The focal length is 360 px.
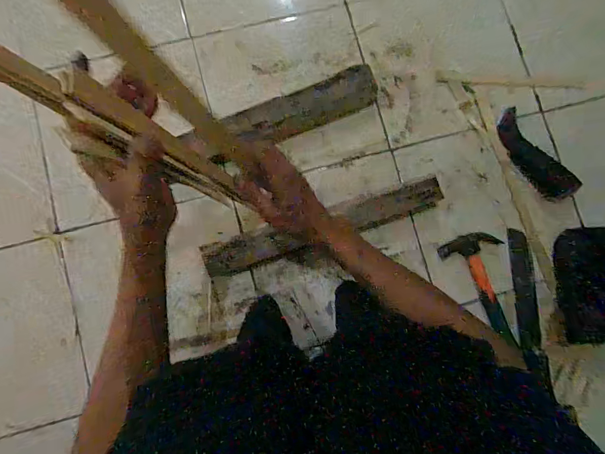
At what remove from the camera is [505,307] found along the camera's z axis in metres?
0.599

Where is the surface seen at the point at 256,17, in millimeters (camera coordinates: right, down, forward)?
(-88, -404, 700)

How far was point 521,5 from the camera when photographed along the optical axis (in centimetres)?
65.6

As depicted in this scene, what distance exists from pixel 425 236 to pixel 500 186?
0.171m

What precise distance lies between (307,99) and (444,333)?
0.447 meters

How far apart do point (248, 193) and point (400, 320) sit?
1.095 feet

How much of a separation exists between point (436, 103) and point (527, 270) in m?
0.340

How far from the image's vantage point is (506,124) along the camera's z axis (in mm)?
651

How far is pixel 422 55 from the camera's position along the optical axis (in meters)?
0.663

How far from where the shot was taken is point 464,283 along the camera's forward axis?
24.13 inches

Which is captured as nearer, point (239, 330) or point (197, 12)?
point (239, 330)

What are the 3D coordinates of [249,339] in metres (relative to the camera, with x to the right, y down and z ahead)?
(-0.088, 0.187, 0.606)

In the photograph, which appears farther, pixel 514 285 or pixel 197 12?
pixel 197 12

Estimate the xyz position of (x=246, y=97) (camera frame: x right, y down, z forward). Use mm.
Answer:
(-99, -232, 652)

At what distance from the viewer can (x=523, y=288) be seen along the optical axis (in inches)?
23.90

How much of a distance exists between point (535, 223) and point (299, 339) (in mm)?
462

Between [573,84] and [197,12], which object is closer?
[573,84]

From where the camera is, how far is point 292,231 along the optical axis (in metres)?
0.632

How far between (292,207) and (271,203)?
3.8 cm

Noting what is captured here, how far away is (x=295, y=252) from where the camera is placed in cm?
63.2

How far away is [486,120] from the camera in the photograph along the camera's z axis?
2.116ft
